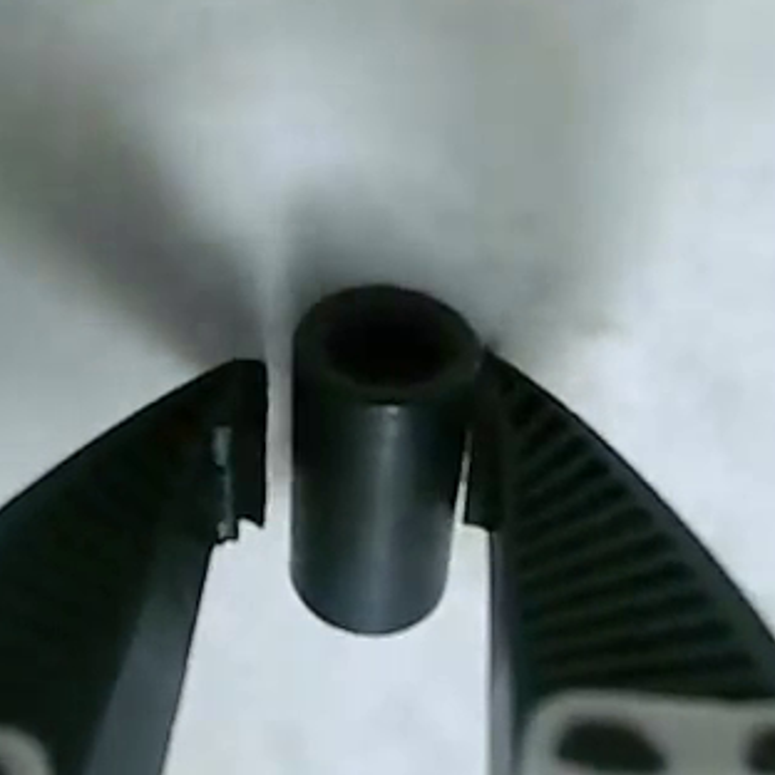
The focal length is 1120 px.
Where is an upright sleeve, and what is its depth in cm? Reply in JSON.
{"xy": [383, 495], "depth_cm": 12.8}
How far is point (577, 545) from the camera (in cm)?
10.1
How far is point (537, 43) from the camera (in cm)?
12.1
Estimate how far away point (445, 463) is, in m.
0.129
